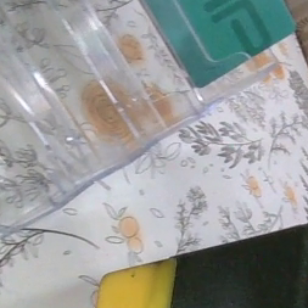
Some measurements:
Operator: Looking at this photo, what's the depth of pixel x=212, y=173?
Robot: 32.3 cm
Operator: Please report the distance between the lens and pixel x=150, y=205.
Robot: 26.8 cm
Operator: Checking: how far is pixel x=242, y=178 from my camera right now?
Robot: 34.9 cm
